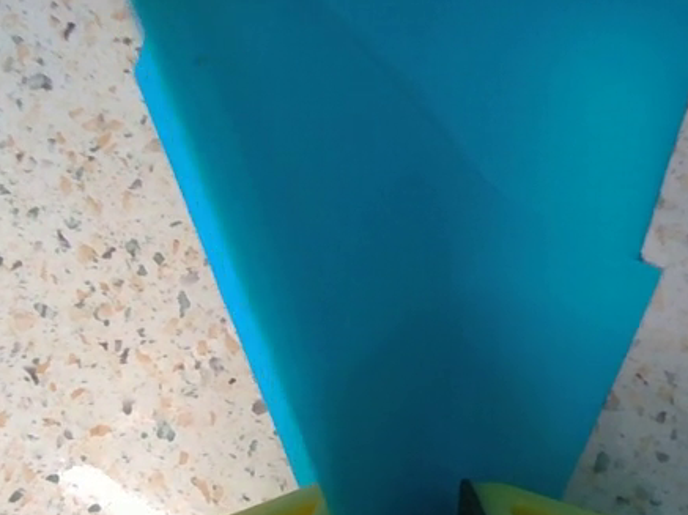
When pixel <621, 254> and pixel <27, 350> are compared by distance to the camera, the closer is pixel <621, 254>.
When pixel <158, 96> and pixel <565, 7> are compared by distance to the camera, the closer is pixel <565, 7>.
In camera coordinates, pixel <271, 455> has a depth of 104 mm.
